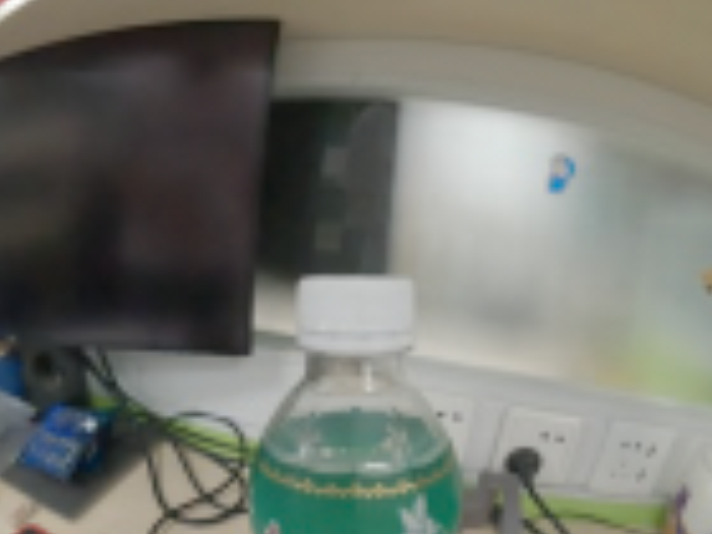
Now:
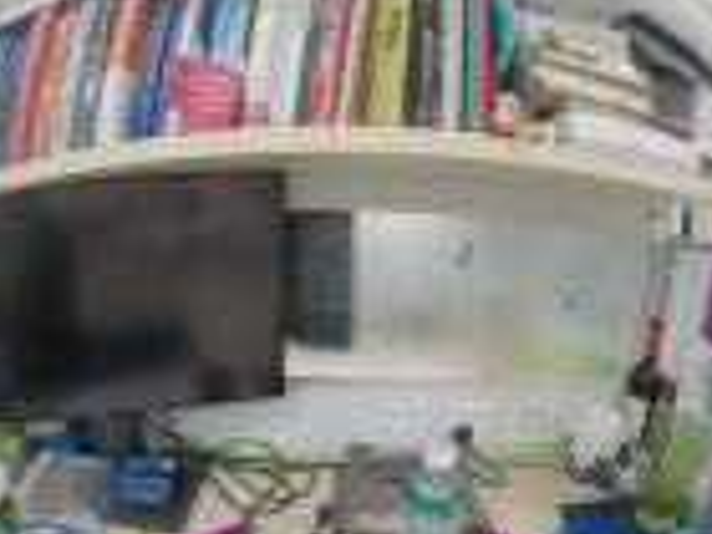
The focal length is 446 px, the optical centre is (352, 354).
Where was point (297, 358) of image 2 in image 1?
[290, 306]
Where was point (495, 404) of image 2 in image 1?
[583, 423]
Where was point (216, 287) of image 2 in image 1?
[162, 176]
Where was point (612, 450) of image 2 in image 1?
out of view
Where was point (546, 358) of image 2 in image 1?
[668, 363]
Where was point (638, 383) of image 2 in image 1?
out of view
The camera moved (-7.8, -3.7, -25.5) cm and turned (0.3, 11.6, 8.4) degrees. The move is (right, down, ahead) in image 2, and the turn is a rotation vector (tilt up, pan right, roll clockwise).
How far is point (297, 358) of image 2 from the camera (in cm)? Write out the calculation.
Same point in image 1: (290, 306)
Lens distortion: small
With the camera's turn undone = (290, 306) rotated by (-0.3, -11.6, -8.4) degrees = (188, 323)
Parallax in x = 188 - 297 = -109 px
Pixels from centre = 188 - 352 = -164 px
Depth = (focal length * move right - pixels from centre * move ahead) / parallax = (446 * (-7.8) - (-164) * (-25.5)) / (-109) = (-3478.8 - 4182) / (-109) = -7660.8 / (-109) = 70.3 cm
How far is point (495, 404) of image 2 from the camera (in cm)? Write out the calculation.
Same point in image 1: (583, 423)
Lens distortion: too large to triangulate
Depth: about 68.3 cm
